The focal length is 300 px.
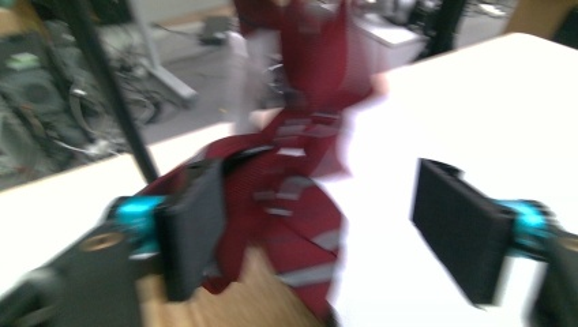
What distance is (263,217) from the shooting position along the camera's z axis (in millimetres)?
131

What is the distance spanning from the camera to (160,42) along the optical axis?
1.984m

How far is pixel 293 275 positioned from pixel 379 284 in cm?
9.5

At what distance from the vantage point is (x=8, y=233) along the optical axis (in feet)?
0.728

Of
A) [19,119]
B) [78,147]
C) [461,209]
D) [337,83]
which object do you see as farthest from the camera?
[78,147]

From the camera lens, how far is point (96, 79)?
99mm

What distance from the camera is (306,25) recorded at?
107 millimetres

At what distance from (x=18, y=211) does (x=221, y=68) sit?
1601 millimetres

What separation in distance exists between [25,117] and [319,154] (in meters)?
1.342

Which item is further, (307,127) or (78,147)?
(78,147)

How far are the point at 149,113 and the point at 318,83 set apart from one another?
146.5 cm

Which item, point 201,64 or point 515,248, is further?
point 201,64

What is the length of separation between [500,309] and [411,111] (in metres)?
0.212

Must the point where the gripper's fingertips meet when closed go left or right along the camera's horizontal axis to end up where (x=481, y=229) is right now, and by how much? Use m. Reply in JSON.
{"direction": "right", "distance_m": 0.041}

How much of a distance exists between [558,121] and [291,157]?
0.352m

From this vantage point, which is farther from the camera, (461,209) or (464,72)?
(464,72)

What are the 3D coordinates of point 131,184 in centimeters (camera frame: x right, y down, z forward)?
(-13.7, 1.8, 25.5)

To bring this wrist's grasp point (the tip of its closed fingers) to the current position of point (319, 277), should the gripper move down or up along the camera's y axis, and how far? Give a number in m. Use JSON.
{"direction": "down", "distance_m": 0.040}

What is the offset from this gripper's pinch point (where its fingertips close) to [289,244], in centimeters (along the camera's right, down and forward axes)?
(-0.9, 2.7, 1.3)

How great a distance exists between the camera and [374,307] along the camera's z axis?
0.182m

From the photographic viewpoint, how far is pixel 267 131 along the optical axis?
130 mm

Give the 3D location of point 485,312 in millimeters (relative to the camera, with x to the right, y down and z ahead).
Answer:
(121, 92, 180)

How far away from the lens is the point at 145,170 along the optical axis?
0.379 feet

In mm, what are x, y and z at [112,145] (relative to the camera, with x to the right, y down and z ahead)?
(-723, -75, 1203)

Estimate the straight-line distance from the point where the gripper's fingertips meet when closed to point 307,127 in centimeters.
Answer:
2.7

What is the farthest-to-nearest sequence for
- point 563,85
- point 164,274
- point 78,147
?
point 78,147
point 563,85
point 164,274

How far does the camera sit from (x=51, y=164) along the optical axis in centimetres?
115.1
